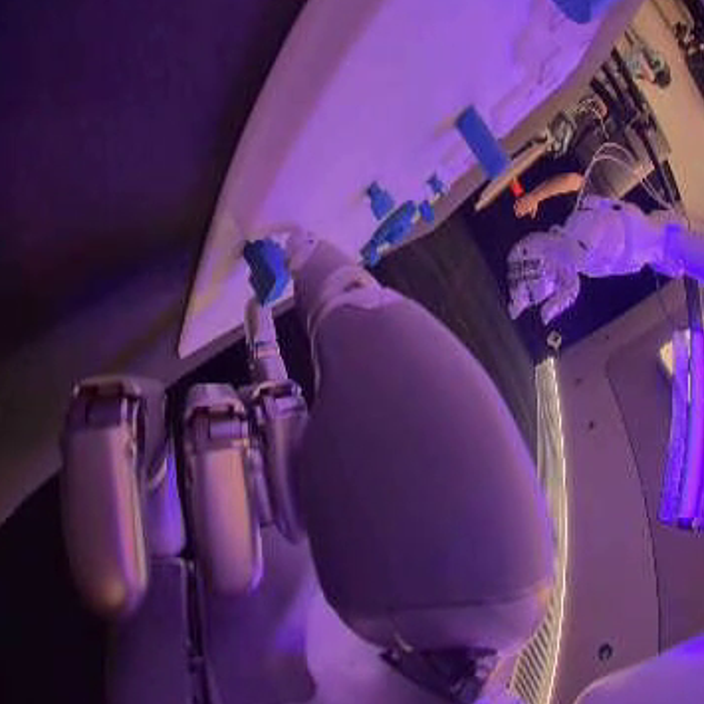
| farther object (the spot at (x=268, y=175) | the spot at (x=373, y=185)) | the spot at (x=373, y=185) |
| depth at the spot at (x=197, y=223) | 93 millimeters |
| the spot at (x=290, y=133) distance from viewpoint | 69 millimeters |
| depth to the spot at (x=484, y=153) | 133 millimeters |
| farther item, the spot at (x=385, y=117) vs the spot at (x=308, y=112) | the spot at (x=385, y=117) |
| measured distance the spot at (x=373, y=185) to the spot at (x=268, y=175) | 76 millimeters |
| distance from the spot at (x=484, y=153) to the spot at (x=385, y=117) | 81 millimeters |
